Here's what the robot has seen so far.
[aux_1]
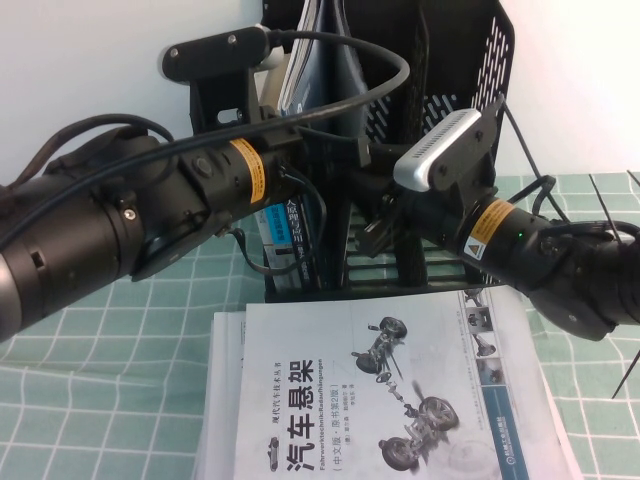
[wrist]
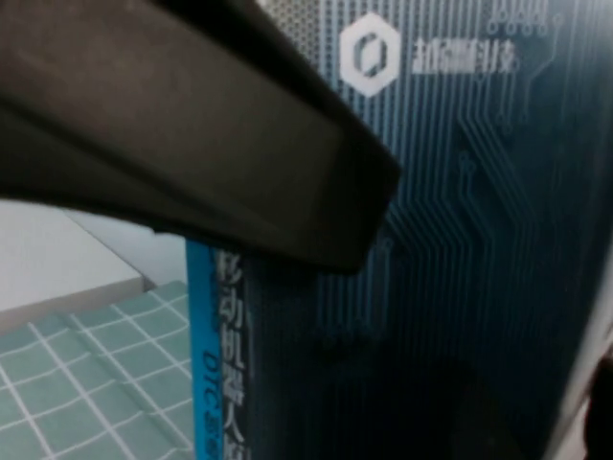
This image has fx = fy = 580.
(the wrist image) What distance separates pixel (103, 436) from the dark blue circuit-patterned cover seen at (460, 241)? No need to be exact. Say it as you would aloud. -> Thirty-eight centimetres.
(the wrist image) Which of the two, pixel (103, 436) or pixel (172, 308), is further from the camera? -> Pixel (172, 308).
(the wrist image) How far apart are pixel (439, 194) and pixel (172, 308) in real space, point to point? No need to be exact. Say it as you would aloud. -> Fifty-one centimetres.
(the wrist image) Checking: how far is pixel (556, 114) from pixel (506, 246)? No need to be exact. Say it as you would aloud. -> Two centimetres.
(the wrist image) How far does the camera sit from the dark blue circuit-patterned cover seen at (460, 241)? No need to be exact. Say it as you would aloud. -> Nine centimetres.
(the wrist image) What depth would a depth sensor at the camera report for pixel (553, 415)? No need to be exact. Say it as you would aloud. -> Eleven centimetres.
